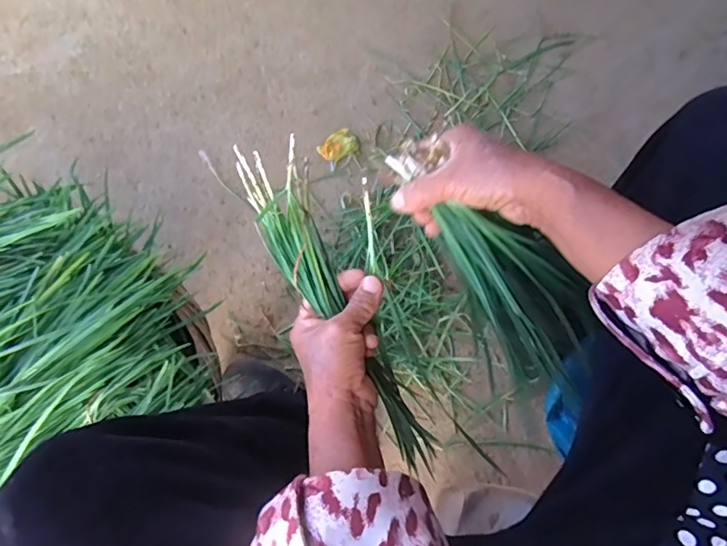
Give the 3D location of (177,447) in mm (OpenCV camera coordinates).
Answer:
(-132, 124, 354)

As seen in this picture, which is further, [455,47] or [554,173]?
[455,47]

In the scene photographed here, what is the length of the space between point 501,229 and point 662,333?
140mm

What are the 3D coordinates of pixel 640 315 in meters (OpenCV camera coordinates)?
(0.179, 0.027, 0.324)

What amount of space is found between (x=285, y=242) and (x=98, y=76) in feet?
2.454

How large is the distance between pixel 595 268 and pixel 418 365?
17.50 inches

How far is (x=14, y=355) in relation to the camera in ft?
1.671

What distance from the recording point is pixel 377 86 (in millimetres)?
937

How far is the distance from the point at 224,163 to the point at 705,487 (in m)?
0.808

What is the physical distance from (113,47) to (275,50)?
31.6 centimetres

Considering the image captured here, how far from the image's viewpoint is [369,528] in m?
0.320

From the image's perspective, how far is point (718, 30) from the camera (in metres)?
0.934

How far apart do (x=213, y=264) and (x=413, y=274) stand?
1.091 feet

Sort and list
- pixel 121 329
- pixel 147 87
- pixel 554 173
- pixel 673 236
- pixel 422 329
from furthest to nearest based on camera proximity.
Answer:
1. pixel 147 87
2. pixel 422 329
3. pixel 121 329
4. pixel 554 173
5. pixel 673 236

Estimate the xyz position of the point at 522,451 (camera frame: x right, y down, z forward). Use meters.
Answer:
(0.232, 0.260, 0.729)

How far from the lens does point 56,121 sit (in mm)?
919

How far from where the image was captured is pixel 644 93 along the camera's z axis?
92.7 centimetres

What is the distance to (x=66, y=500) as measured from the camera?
11.02 inches

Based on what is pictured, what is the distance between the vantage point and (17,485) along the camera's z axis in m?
0.284

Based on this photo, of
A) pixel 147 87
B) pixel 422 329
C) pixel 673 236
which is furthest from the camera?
pixel 147 87

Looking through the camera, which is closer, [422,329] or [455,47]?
[422,329]

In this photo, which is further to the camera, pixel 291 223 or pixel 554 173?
pixel 291 223

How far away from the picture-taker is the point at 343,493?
1.076ft
